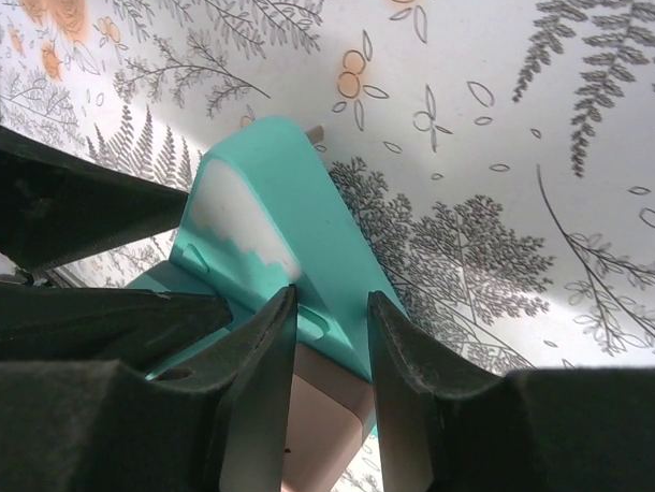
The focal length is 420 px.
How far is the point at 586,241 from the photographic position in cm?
12.5

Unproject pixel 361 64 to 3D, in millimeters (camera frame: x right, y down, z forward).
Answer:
(12, -63, 146)

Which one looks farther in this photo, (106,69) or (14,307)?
(106,69)

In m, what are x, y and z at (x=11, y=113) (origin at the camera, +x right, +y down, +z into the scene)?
(-0.263, -0.110, 0.353)

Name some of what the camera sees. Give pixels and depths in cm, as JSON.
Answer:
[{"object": "pink plug", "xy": [322, 439], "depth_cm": 13.9}]

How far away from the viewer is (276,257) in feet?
0.475

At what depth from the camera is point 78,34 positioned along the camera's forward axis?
246 millimetres

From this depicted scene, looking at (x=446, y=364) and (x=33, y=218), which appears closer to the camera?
(x=446, y=364)

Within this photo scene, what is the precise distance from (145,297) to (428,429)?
111mm

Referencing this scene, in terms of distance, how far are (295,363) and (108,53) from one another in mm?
202

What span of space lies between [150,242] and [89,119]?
8.9 cm

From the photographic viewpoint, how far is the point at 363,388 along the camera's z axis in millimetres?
153

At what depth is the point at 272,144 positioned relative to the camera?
0.451 feet

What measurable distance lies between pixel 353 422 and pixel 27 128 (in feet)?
1.181

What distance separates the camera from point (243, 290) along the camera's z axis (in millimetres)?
175

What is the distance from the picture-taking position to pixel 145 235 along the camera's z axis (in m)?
0.191

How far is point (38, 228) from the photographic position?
0.548 ft

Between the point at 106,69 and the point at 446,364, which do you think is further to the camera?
the point at 106,69
